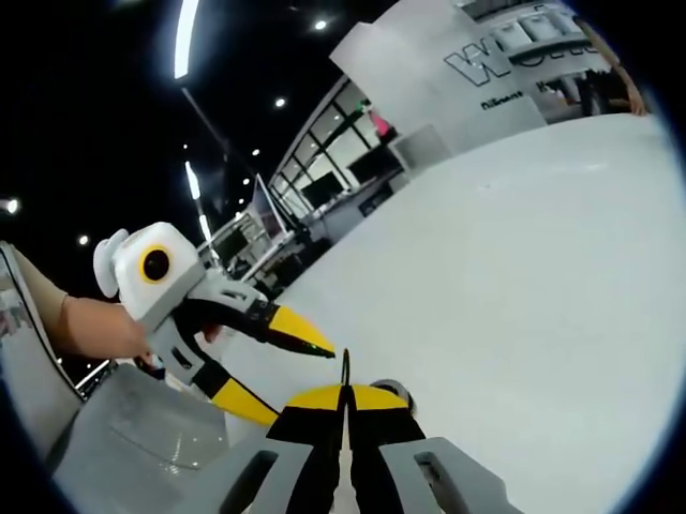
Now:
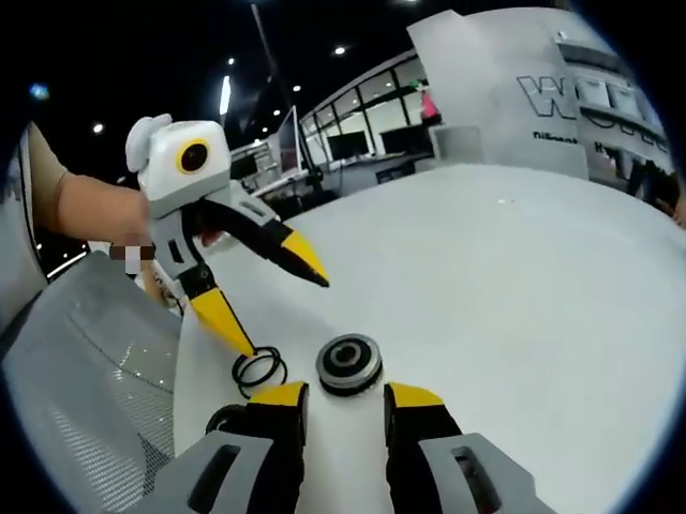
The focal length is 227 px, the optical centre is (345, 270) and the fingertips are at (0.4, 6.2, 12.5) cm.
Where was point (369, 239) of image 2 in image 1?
[367, 280]
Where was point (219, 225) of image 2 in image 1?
[212, 319]
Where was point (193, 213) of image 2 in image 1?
[184, 314]
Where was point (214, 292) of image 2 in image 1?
[231, 384]
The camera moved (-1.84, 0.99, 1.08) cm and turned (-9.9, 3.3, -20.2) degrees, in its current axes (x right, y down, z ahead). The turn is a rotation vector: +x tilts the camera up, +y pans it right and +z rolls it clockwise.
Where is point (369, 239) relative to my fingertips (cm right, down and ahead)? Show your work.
Same point in image 1: (367, 280)
Lens distortion: small
Without the rotation = (367, 280) rotated by (9.9, -3.3, 20.2) degrees = (356, 246)
Shift in x = 356 − 369 = -13 px
Pixels from centre = 356 − 345 = 11 px
Depth = (focal length × move right − pixels from centre × move ahead) / shift = (227 × (-1.84) − 11 × 1.08) / (-13) = (-417.68 − 11.88) / (-13) = -429.56 / (-13) = 33.0 cm
Right of the camera = (x − centre x) × depth / focal length = (369 − 345) × 33.0 / 227 = 3.5 cm
Down from the camera = (y − centre y) × depth / focal length = (239 − 270) × 33.0 / 227 = -4.5 cm
Offset = (right, down, depth) − fingertips = (3.5, -4.5, 33.0) − (0.4, 6.2, 12.5) = (3.1, -10.7, 20.5) cm
Between the fingers? no
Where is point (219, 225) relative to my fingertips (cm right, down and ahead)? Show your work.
Same point in image 1: (212, 319)
Lens distortion: too large to triangulate
Depth by eye ≈ 17.6 cm
Right of the camera ≈ -11.2 cm
Down from the camera ≈ -4.0 cm
Offset = (right, down, depth) − fingertips = (-11.2, -4.0, 17.6) − (0.4, 6.2, 12.5) = (-11.6, -10.2, 5.1) cm
Between the fingers? no
